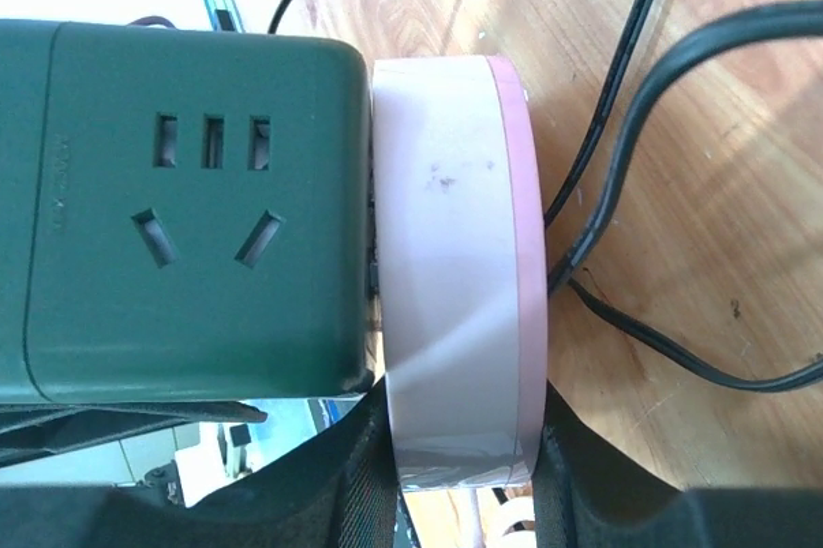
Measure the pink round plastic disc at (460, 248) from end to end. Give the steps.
Real size ≈ 8.1 cm
Endpoints: (451, 58), (472, 486)
Size in the image = √((472 - 451)² + (486 - 58)²) = 429 px
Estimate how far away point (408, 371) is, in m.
0.10
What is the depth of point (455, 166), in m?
0.10
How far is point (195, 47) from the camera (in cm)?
8.4
